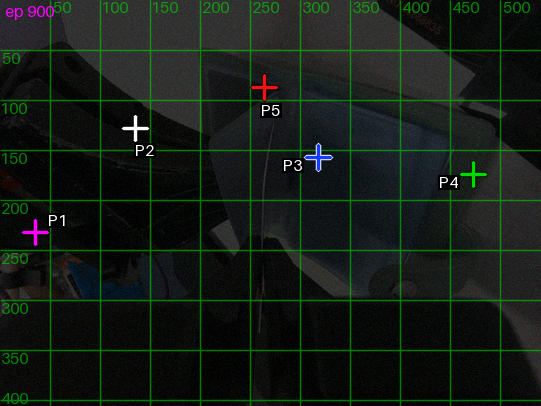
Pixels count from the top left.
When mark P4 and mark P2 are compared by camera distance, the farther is mark P2.
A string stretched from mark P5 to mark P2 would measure 0.07 m.
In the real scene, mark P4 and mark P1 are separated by 0.17 m, point to point.
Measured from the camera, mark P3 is 0.17 m away.
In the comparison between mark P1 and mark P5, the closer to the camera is mark P1.
